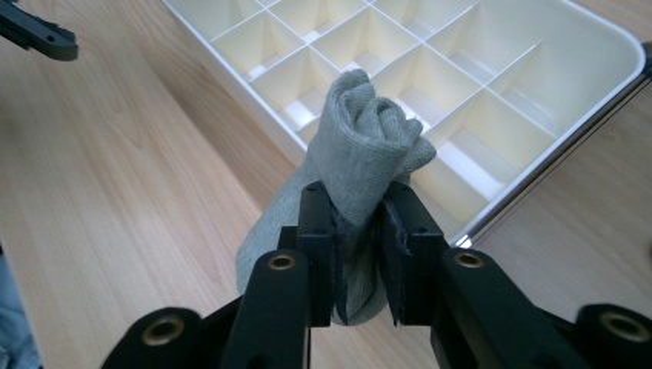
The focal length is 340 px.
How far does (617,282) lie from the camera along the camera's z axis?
21.4 cm

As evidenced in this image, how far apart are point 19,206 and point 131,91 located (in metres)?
0.133

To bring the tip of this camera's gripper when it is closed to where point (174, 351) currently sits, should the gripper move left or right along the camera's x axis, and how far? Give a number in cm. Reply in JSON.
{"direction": "left", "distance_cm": 3.2}

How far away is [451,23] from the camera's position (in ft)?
0.855

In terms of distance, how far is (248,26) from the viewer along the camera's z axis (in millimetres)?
273

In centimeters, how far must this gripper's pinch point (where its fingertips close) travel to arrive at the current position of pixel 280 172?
16.0

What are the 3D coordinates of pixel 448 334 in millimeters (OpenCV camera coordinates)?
(25, 30, 67)

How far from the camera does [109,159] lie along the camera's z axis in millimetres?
284

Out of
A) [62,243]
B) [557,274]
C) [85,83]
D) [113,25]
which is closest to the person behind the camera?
[557,274]

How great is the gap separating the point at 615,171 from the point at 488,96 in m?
0.115

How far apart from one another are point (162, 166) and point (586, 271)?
321 millimetres

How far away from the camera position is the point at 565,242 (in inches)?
8.94

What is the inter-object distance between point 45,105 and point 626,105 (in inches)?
20.14

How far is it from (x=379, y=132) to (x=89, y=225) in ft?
0.873

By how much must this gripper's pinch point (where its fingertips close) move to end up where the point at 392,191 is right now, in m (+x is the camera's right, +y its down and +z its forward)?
(0.010, -0.005, -0.020)

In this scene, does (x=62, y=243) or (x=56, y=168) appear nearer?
(x=62, y=243)

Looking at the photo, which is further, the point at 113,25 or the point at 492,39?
the point at 113,25

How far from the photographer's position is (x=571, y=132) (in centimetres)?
17.5

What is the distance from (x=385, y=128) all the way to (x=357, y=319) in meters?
0.057

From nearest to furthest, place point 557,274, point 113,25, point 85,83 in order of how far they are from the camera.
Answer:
point 557,274 → point 85,83 → point 113,25

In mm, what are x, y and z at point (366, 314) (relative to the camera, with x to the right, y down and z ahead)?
(13, 40, 103)

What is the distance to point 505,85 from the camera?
261mm

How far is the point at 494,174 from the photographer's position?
0.816 ft

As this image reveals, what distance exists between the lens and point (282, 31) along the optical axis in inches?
10.83

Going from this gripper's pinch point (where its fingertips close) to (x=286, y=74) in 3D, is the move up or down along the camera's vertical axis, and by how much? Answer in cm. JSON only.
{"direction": "up", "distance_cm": 9.2}

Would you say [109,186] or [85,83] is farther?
[85,83]

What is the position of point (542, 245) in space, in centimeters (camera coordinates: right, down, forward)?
(14.8, 4.2, 22.7)
